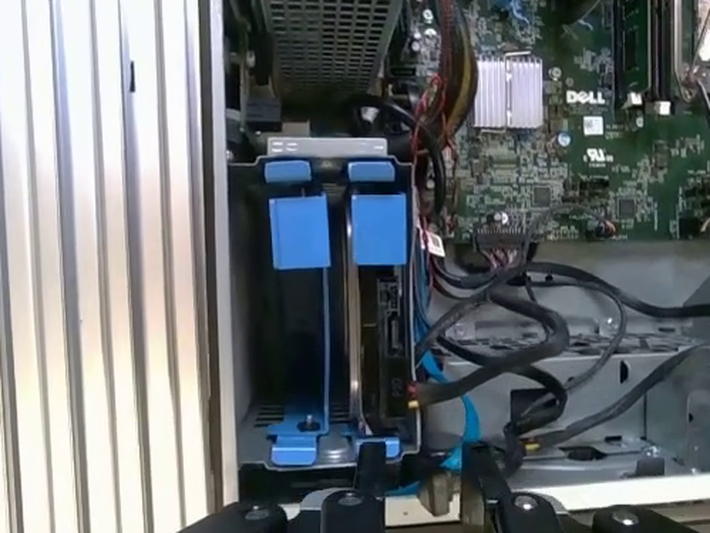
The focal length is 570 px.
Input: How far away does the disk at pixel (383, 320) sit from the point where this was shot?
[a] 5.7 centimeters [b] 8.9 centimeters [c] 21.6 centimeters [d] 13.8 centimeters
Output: [c] 21.6 centimeters
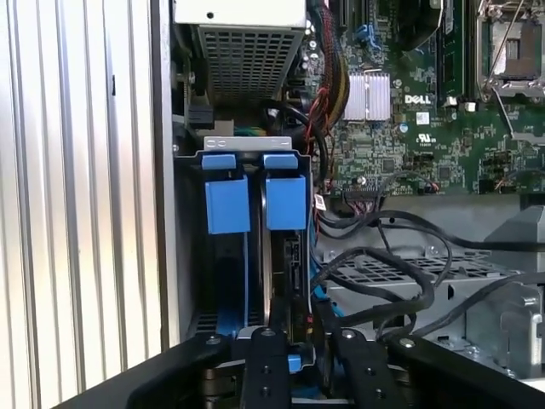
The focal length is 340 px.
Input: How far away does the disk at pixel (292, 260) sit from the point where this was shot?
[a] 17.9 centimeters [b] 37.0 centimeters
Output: [a] 17.9 centimeters
